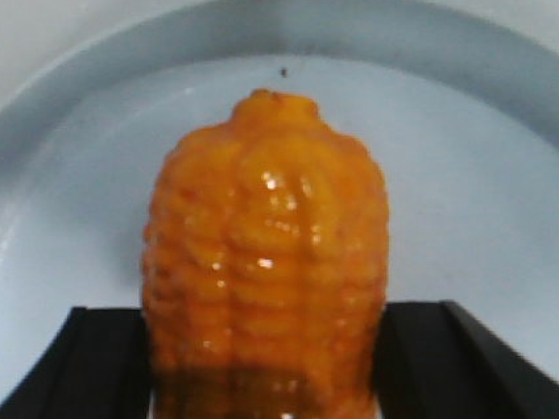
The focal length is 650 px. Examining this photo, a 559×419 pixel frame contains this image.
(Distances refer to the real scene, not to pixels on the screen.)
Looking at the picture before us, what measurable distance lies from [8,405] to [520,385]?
6.6 centimetres

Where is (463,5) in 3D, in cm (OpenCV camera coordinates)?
(3.7, -4.1, 13.0)

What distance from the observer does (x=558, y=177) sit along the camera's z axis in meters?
0.136

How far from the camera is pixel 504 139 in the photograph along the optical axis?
13.5 centimetres

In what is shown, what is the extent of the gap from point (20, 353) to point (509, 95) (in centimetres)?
11.9

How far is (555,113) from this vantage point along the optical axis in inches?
5.22

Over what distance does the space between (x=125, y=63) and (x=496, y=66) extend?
7.4cm

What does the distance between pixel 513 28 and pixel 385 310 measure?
6.3 cm

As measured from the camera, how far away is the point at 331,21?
126 mm

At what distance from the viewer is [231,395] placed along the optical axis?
0.101 m

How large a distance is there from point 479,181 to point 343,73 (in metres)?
0.036

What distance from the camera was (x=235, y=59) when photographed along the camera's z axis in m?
0.129

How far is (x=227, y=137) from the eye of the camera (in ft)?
0.338

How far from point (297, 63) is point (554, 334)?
0.079m

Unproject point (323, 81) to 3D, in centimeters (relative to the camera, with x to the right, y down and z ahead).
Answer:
(0.9, -2.6, 13.2)

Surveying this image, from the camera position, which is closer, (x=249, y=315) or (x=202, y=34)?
(x=249, y=315)

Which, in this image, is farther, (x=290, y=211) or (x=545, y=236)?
(x=545, y=236)

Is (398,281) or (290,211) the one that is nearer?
(290,211)

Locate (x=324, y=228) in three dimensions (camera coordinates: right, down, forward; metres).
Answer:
(0.007, 0.003, 0.099)

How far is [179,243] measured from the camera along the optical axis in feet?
0.330

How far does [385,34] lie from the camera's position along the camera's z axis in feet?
0.420
